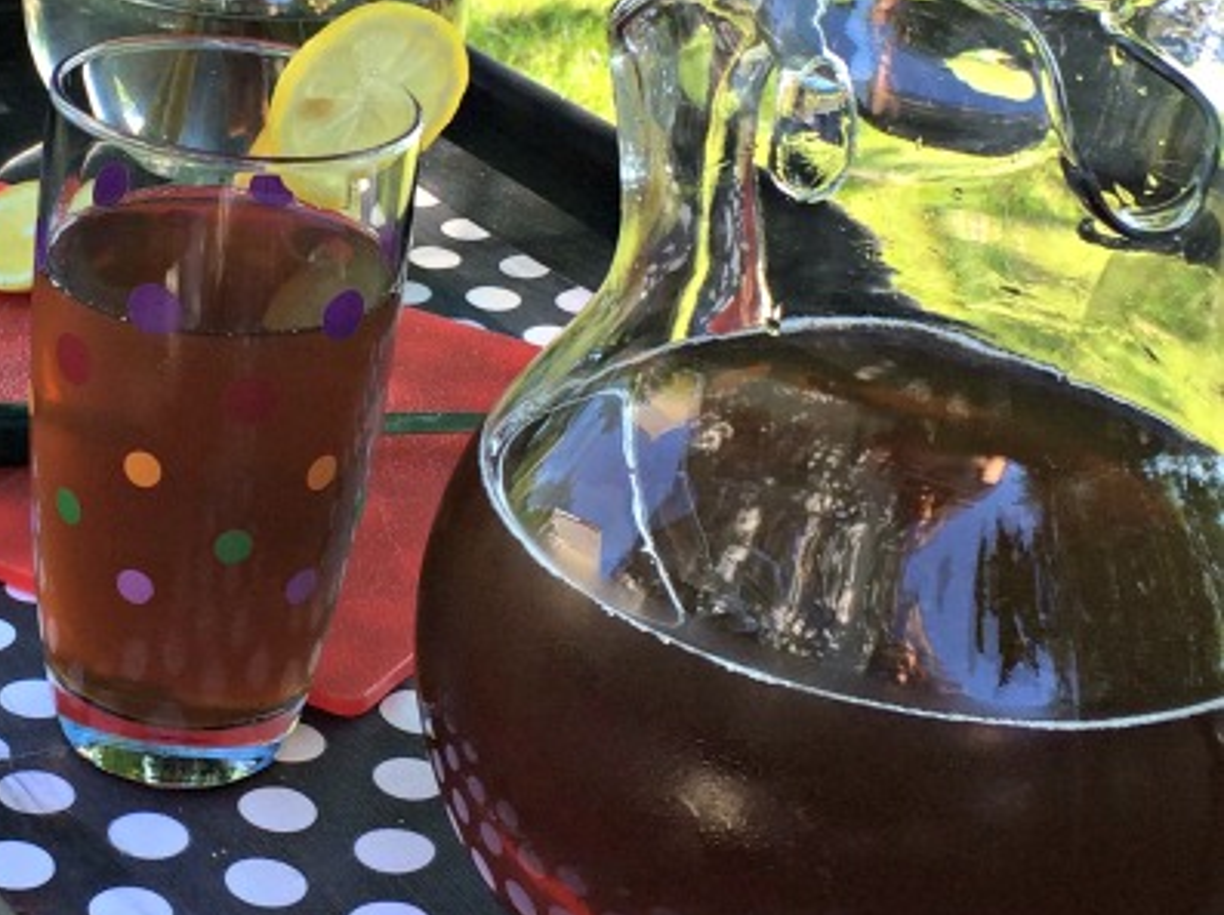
The real-world width of the polka dot drinking glass at pixel (201, 395) is close to 7.5 centimeters.
In real life, the polka dot drinking glass at pixel (201, 395) is about 16.0 centimeters long.
